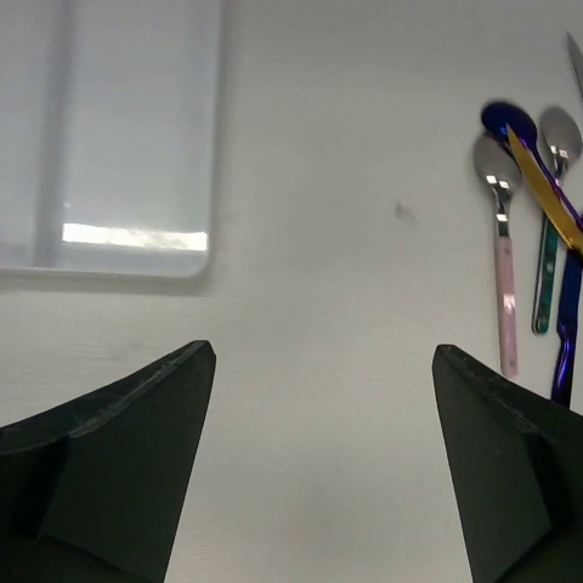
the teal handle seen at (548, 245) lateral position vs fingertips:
18 cm to the right
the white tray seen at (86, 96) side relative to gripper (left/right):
left
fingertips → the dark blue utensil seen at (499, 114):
34 cm
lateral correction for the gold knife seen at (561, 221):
right
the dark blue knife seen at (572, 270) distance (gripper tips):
34 cm
